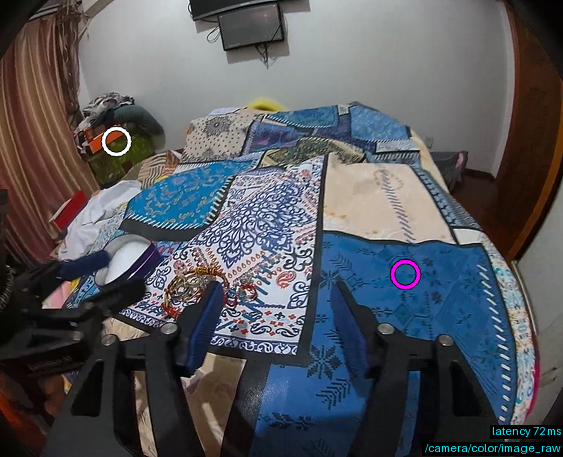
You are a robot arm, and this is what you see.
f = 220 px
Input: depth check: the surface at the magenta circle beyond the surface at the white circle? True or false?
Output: false
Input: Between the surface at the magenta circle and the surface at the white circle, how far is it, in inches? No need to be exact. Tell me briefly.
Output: The distance is about 70 inches.
